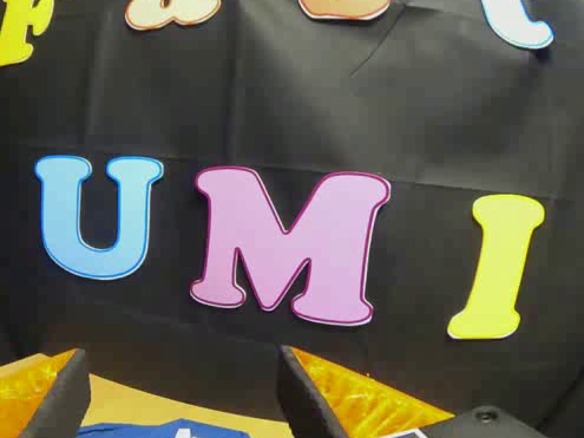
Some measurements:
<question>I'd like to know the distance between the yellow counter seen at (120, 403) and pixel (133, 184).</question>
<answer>585 millimetres</answer>
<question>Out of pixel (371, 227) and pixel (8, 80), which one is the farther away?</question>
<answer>pixel (8, 80)</answer>
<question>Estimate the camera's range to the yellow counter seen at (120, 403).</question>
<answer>725 millimetres</answer>
